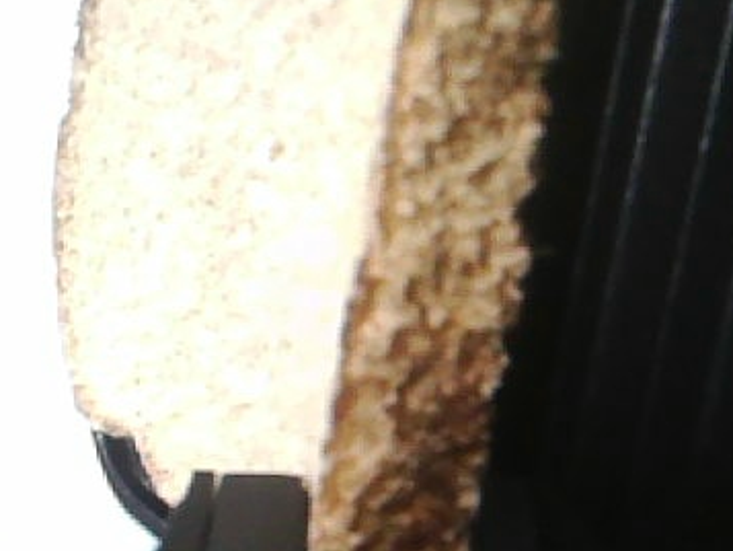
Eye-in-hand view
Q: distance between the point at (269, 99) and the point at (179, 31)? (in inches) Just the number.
1.1
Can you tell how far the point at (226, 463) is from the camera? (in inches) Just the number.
5.3
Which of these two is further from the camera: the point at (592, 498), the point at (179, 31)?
point at (179, 31)
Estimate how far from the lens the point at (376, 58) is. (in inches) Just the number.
4.2
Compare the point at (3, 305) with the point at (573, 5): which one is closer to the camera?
point at (573, 5)
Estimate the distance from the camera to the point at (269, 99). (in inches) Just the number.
4.8
